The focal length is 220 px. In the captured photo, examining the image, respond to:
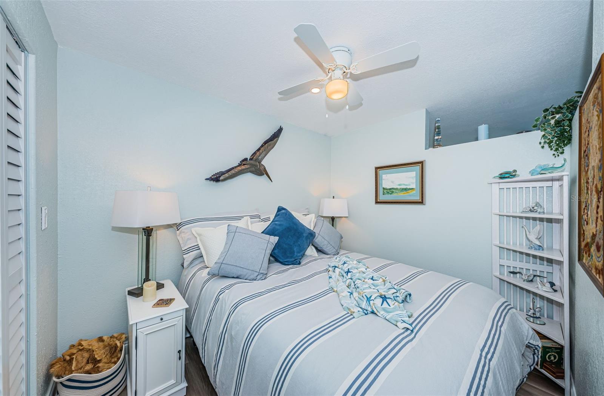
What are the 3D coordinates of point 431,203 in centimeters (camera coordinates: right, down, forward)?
(154, 7, 263)

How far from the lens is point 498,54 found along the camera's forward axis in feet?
5.39

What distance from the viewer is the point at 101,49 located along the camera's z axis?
5.49ft

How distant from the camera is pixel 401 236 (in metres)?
2.87

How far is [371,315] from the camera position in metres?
1.22

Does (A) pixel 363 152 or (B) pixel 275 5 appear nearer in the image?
(B) pixel 275 5

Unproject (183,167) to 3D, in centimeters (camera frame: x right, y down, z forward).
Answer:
(-119, -31, 223)

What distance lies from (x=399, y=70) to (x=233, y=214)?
209 cm

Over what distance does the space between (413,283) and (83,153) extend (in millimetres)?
2693

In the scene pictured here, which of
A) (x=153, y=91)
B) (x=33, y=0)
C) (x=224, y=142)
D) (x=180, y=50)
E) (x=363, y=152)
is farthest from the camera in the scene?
(x=363, y=152)

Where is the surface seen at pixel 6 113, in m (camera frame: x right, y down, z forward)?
(-1.22, -0.35, 0.92)

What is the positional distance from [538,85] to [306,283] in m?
2.76

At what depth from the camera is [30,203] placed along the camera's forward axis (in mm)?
1137

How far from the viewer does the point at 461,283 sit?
1620 mm

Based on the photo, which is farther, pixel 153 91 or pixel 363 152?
pixel 363 152

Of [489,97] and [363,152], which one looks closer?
[489,97]

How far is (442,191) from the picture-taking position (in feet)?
8.36

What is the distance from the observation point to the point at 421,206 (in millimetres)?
2713

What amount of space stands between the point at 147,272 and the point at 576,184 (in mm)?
3319

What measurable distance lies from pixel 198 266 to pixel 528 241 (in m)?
3.03

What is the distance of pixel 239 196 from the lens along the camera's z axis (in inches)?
105

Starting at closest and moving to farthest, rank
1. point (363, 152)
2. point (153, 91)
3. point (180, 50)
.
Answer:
1. point (180, 50)
2. point (153, 91)
3. point (363, 152)

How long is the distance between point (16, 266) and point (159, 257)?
1080 millimetres
